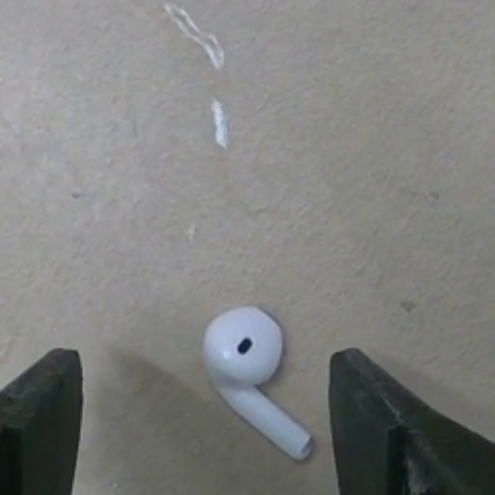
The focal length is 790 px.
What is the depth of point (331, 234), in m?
0.16
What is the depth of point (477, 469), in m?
0.09
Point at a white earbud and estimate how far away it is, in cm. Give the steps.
Position in the image: (244, 341)
Opposite edges: (233, 311), (268, 437)
Size in the image = sqrt((268 - 233)^2 + (437 - 311)^2) = 131 px
Real size ≈ 2.7 cm
Depth = focal length * real size / size in the image = 790 * 2.7 / 131 = 16.3 cm
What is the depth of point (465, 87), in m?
0.16
